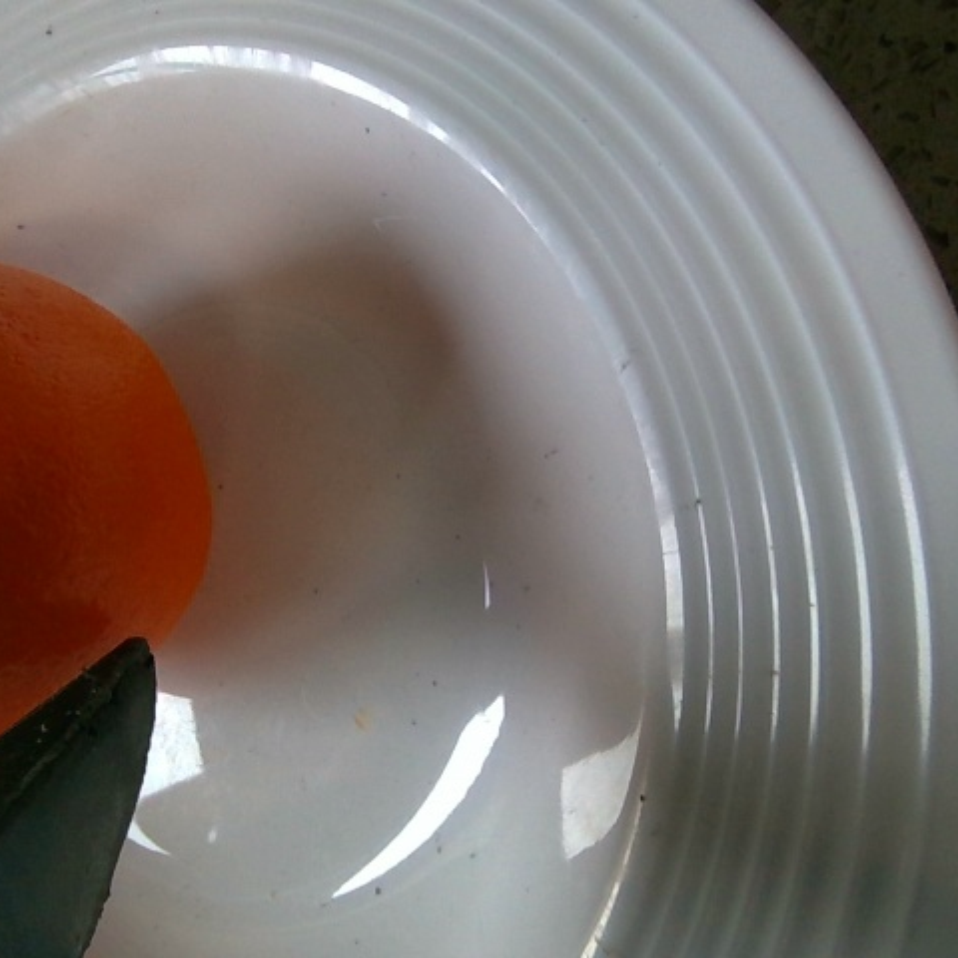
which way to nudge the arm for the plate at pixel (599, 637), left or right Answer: right
